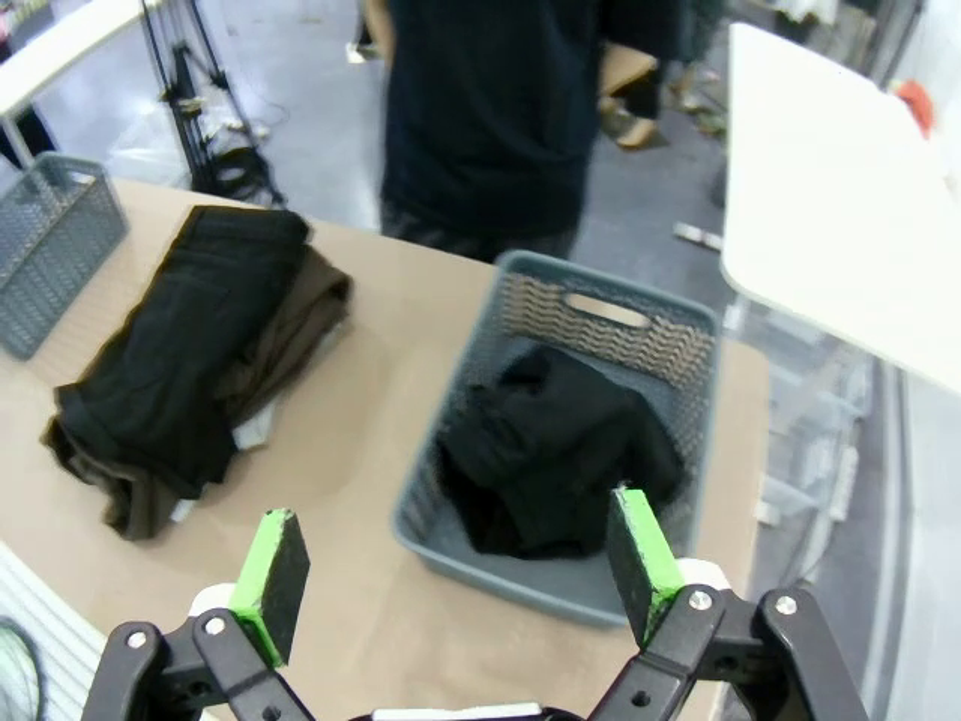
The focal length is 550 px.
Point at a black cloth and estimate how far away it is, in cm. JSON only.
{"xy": [538, 446], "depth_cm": 39.5}
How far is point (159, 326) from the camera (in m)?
0.506
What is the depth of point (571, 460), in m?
0.431
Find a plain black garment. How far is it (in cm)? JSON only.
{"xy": [141, 409], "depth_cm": 45.4}
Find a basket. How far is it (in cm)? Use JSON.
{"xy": [652, 341], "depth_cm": 55.4}
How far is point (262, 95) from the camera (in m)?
2.464
